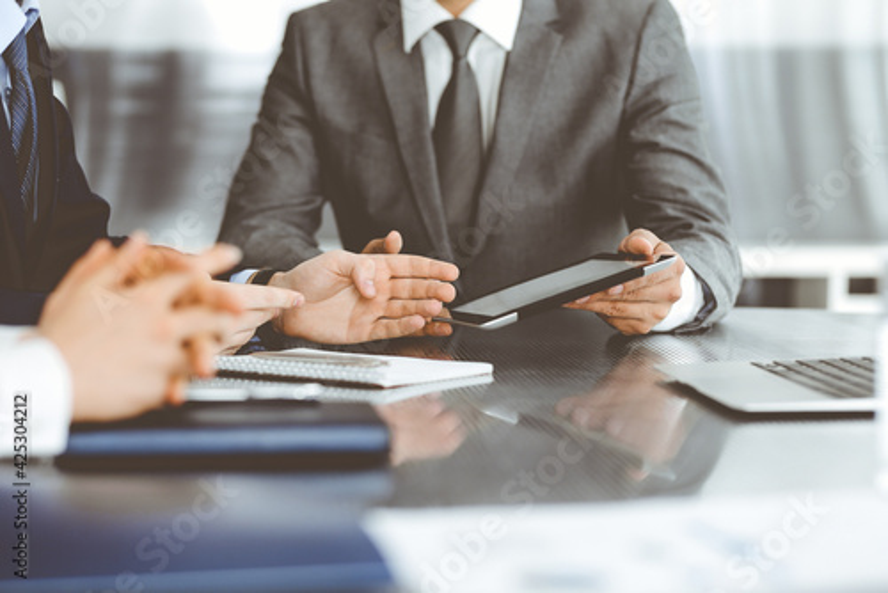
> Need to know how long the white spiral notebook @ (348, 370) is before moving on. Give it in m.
0.237 metres.
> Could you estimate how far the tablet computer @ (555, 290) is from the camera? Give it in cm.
140.9 centimetres.
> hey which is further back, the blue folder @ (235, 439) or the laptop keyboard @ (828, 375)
The laptop keyboard.
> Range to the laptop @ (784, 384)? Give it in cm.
119.1 centimetres.
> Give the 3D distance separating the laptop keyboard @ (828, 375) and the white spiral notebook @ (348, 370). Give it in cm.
41.4 centimetres.
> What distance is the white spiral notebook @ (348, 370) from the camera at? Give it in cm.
120.6 centimetres.
